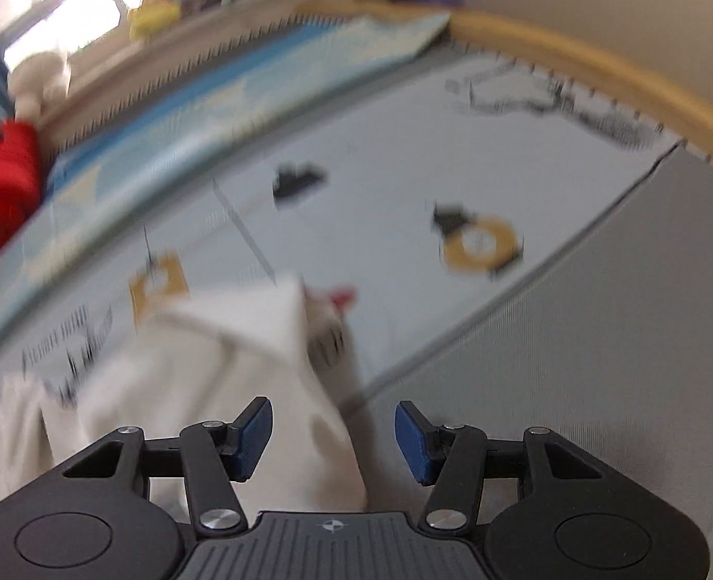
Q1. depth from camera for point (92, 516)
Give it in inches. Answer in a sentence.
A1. The camera is separated from point (92, 516) by 1.8 inches.

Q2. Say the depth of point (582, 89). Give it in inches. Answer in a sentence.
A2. Point (582, 89) has a depth from the camera of 14.3 inches.

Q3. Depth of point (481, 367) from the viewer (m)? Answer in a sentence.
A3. From the viewpoint of this photo, point (481, 367) is 0.202 meters away.

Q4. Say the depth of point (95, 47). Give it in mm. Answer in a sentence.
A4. Point (95, 47) is at a depth of 1161 millimeters.

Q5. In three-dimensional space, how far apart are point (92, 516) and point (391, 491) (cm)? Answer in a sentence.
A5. Between point (92, 516) and point (391, 491), the distance is 15.4 centimeters.

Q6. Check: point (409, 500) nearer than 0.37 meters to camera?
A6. Yes.

